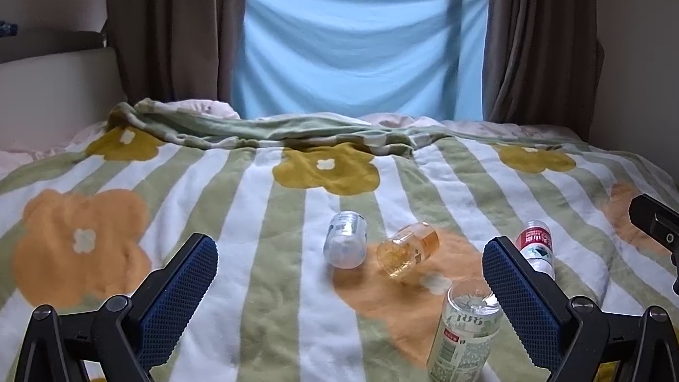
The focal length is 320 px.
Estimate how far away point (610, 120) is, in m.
1.049
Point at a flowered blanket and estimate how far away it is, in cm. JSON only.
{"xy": [259, 325], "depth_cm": 31.5}
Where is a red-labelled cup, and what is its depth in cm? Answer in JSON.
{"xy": [537, 246], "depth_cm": 37.5}
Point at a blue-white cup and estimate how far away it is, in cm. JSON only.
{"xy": [345, 246], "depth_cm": 42.2}
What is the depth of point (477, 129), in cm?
107.0
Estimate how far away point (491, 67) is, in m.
1.205
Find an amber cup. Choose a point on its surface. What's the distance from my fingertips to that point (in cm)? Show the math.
Where the fingertips would meet: pixel (349, 229), depth: about 13.1 cm
Amber cup: pixel (408, 256), depth: about 40.4 cm
Forward = object depth - fingertip depth = 40.4 - 13.1 = 27.3 cm
Right of the fingertips: about 7.9 cm
Down from the fingertips: about 11.3 cm
Straight-line distance = sqrt(forward^2 + right^2 + down^2) = sqrt(27.3^2 + 7.9^2 + 11.3^2) = 30.6 cm
